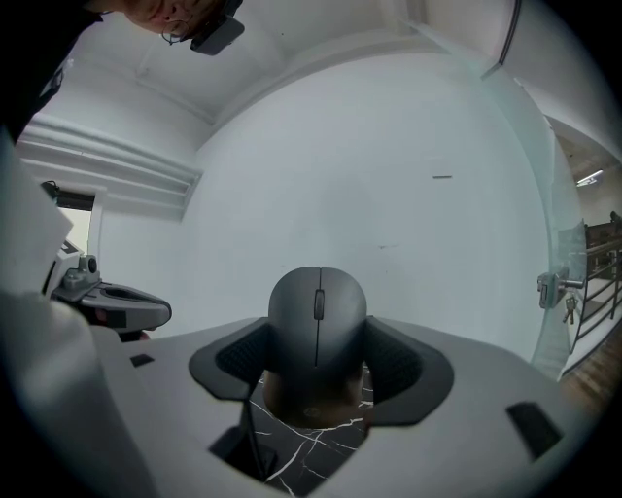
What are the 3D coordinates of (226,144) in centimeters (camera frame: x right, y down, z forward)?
(-79.4, -94.3, 107.0)

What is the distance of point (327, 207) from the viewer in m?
0.664

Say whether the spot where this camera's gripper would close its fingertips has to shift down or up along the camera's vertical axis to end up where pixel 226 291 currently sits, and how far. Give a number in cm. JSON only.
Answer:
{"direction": "down", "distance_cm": 26.8}

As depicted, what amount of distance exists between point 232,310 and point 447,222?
131.3 cm

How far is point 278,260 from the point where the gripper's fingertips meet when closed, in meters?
0.687

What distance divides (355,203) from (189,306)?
187.5 cm

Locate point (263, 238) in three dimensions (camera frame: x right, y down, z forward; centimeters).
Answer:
(-28.4, -4.7, 81.5)

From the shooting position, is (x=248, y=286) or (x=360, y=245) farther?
(x=248, y=286)

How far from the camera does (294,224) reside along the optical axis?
0.733 m

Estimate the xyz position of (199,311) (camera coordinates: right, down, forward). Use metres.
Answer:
(-1.095, 0.624, 1.139)

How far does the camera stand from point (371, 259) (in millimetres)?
575

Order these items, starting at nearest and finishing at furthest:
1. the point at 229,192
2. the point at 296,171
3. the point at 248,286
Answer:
the point at 296,171
the point at 248,286
the point at 229,192

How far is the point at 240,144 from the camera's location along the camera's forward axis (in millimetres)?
975

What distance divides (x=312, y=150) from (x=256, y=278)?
2.607ft

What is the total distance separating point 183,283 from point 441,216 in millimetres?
2261

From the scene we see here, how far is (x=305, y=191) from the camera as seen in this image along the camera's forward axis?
71.3 centimetres

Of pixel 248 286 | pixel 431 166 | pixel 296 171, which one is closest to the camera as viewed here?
pixel 431 166

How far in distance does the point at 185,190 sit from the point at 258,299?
1.708 meters

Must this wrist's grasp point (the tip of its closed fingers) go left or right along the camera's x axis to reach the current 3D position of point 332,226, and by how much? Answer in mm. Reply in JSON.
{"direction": "right", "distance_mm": 94}

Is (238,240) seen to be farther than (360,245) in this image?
Yes

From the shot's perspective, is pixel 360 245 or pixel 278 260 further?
pixel 278 260

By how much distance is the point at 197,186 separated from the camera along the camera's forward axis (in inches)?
49.49

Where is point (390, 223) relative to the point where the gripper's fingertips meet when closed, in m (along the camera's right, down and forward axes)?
(0.317, -0.149, 0.443)

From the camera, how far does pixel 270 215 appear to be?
800 millimetres

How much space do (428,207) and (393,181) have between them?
17.9cm

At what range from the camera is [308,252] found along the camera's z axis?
696 mm

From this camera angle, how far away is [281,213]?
770mm
